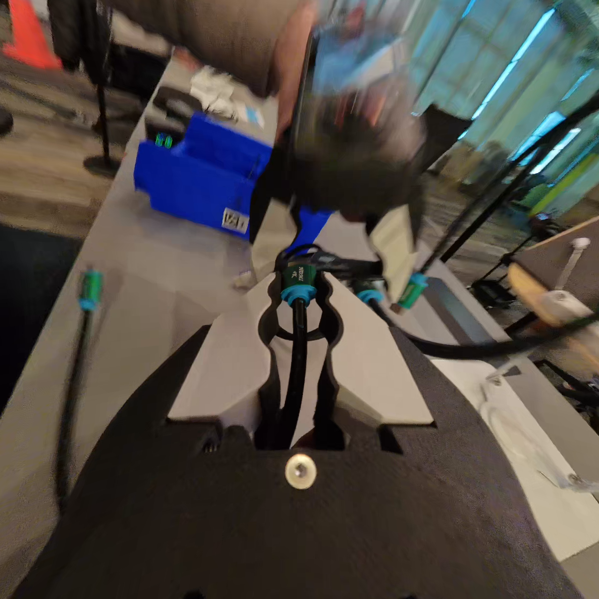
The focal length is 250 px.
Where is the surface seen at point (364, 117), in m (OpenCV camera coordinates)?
(0.021, -0.059, 0.081)

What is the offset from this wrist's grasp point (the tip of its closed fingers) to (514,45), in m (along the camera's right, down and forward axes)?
(3.691, -4.357, 4.166)

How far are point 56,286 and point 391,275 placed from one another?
37.1cm

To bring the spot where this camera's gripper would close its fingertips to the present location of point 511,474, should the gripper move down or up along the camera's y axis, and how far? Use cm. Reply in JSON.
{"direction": "down", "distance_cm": 5.2}

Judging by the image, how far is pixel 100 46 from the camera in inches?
53.00

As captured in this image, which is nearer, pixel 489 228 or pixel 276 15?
pixel 276 15

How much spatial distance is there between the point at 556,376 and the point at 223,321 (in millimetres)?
2593

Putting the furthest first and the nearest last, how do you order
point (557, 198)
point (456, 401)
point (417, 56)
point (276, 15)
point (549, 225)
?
1. point (557, 198)
2. point (417, 56)
3. point (549, 225)
4. point (276, 15)
5. point (456, 401)

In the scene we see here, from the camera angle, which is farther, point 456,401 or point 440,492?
point 456,401

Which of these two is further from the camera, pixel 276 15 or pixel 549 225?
pixel 549 225

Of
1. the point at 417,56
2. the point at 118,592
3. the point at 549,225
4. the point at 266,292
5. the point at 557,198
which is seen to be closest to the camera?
the point at 118,592

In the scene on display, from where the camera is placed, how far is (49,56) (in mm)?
2280

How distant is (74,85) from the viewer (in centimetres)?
226.2

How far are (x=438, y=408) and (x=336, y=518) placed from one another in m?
0.039

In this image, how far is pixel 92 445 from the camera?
0.192 meters

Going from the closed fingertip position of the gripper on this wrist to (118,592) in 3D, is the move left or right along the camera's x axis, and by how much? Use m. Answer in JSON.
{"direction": "left", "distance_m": 0.027}

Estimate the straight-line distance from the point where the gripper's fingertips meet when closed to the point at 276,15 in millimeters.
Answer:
188

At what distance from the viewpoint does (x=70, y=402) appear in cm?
20.3

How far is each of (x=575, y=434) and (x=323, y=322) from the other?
1.835 feet

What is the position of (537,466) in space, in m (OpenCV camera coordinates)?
(0.303, 0.212, 0.319)

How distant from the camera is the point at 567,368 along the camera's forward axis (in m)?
1.979

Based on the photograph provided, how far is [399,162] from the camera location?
8.0 centimetres

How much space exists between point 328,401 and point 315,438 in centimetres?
19.9

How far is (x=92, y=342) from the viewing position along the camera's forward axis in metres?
0.241

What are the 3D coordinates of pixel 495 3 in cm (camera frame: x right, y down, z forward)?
(304.5, -459.5, 390.2)

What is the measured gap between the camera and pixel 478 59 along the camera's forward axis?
4.408 meters

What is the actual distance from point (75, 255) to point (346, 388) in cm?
41.2
